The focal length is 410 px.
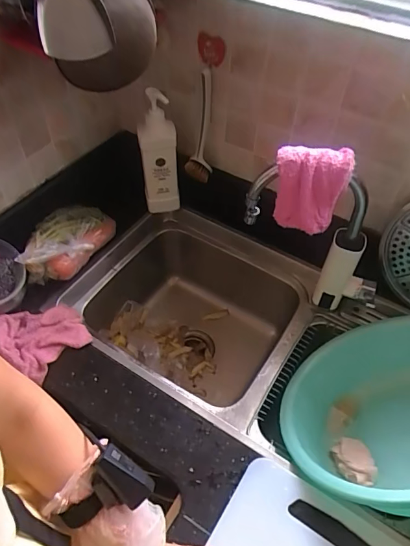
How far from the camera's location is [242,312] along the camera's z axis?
3.565 ft

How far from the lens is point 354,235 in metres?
0.729

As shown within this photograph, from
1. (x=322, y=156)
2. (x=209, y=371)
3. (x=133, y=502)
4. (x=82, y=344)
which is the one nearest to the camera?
(x=133, y=502)

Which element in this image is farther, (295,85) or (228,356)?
(228,356)

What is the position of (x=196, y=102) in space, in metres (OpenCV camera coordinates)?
(-0.017, -0.354, 0.856)

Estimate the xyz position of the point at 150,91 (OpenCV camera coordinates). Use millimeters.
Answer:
(-105, -352, 797)

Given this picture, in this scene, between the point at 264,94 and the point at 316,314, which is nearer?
the point at 264,94

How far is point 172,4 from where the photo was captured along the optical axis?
0.716m

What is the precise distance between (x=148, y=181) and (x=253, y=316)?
1.419ft

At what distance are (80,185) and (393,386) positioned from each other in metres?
0.789

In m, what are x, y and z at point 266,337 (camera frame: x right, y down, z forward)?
(0.157, 0.165, 1.052)

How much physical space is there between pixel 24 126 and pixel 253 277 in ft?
1.937

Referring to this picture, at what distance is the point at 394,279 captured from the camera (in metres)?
0.846

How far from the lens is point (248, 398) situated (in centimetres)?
76.8

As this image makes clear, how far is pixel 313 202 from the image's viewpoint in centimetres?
62.7

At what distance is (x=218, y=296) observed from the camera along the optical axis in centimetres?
110.6

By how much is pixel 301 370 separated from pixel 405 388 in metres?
0.187

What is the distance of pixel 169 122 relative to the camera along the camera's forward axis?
86.9 cm

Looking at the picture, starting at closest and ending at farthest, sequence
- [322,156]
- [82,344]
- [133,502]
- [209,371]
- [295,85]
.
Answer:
[133,502] < [322,156] < [295,85] < [82,344] < [209,371]

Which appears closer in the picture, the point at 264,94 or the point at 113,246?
the point at 264,94

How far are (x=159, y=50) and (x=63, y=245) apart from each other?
0.434 metres

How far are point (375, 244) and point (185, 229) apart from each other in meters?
0.441

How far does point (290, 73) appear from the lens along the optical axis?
68.2 centimetres
